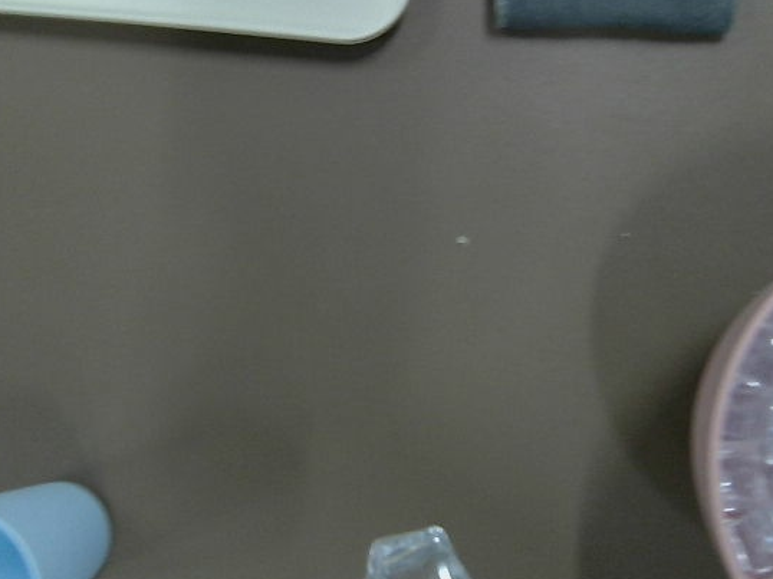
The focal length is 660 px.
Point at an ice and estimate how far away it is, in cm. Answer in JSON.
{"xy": [418, 568], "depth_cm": 17.2}
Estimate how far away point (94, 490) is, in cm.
36.7
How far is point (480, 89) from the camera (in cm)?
36.0
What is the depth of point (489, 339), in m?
0.350
